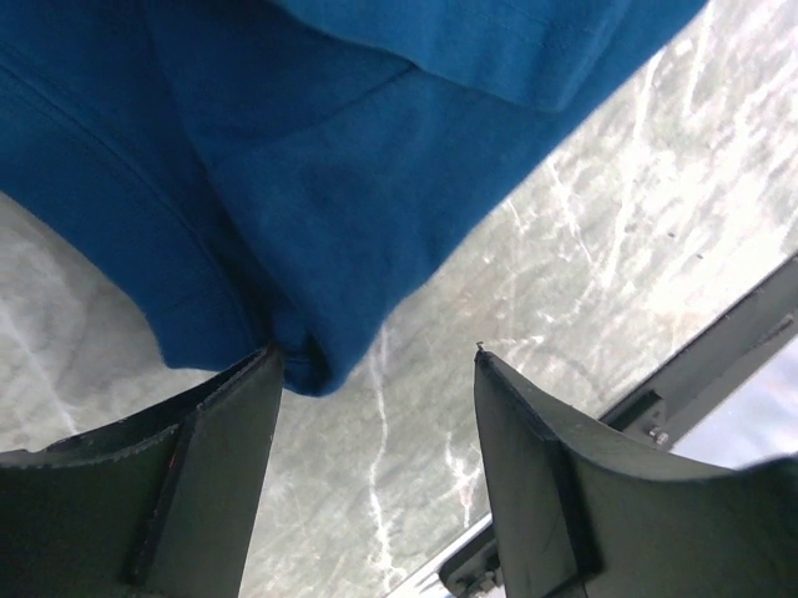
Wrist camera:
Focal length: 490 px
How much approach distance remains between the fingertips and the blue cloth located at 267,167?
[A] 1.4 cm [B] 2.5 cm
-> B
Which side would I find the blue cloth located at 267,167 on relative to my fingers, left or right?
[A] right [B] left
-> B
